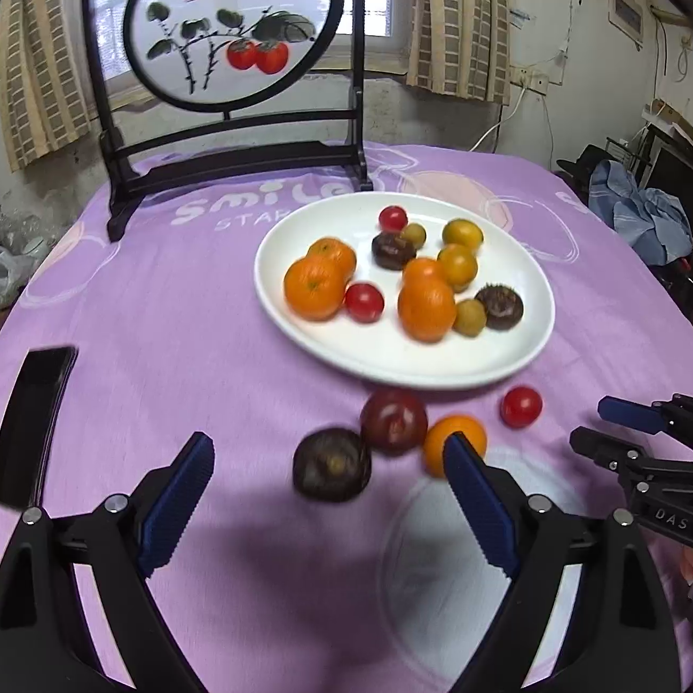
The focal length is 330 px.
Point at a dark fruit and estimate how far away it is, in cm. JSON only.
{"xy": [331, 464], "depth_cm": 16.7}
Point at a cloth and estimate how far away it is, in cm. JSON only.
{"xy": [183, 330], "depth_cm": 25.0}
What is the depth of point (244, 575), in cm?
14.4
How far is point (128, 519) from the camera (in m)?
0.065
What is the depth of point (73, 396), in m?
0.209
